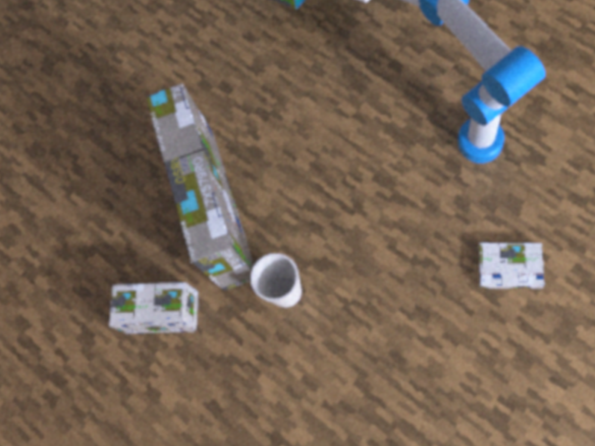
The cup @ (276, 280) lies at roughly 1.30 m from the camera.
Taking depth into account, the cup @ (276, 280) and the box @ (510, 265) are 0.38 m apart.
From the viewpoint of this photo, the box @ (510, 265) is 1.23 m away.
